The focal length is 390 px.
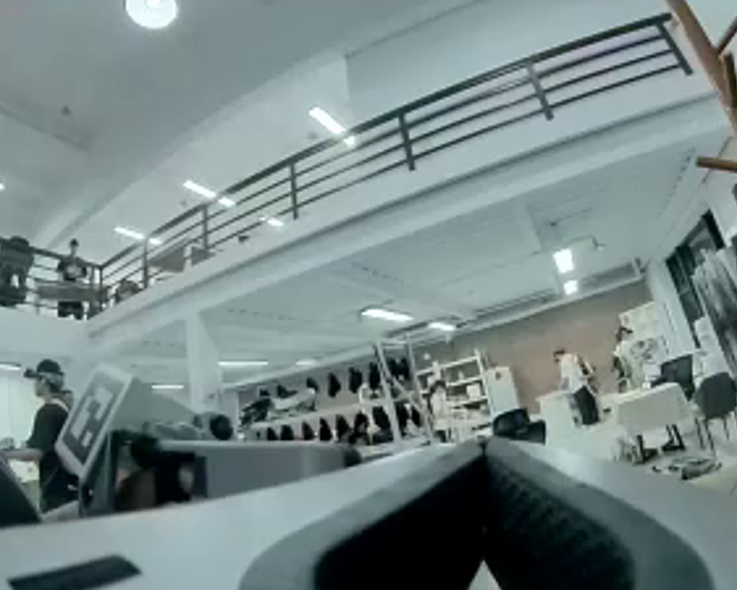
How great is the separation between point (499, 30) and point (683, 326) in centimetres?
403.4

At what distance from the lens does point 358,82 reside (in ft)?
12.638

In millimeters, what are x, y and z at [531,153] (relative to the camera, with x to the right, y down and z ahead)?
(1126, -1017, 2539)

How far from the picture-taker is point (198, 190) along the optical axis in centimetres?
599.9

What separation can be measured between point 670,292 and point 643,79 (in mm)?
2848

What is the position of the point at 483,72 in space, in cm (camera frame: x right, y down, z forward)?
(94.7, -200.6, 311.4)

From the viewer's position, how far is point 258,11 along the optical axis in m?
3.810

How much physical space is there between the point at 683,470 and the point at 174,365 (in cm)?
583.4

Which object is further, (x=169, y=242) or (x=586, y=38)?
(x=169, y=242)

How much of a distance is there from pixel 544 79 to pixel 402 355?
8.897 feet

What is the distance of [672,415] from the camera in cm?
311.0

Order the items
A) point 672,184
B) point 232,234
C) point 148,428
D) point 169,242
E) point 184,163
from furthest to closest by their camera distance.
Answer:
point 184,163 → point 169,242 → point 232,234 → point 672,184 → point 148,428

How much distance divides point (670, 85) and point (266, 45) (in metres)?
4.176

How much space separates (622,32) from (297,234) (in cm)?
330.4

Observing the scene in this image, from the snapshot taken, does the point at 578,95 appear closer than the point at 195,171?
Yes

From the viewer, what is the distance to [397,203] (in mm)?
3044

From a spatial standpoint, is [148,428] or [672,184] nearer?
[148,428]

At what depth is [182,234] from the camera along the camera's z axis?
15.584 ft

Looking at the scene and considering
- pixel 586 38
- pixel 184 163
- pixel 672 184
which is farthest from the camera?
pixel 184 163

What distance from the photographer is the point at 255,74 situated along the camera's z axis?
442.6 centimetres

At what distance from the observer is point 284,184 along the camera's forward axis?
155.31 inches

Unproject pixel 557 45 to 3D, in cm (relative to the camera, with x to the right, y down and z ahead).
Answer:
(154.1, -219.6, 277.5)

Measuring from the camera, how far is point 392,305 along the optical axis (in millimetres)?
5046
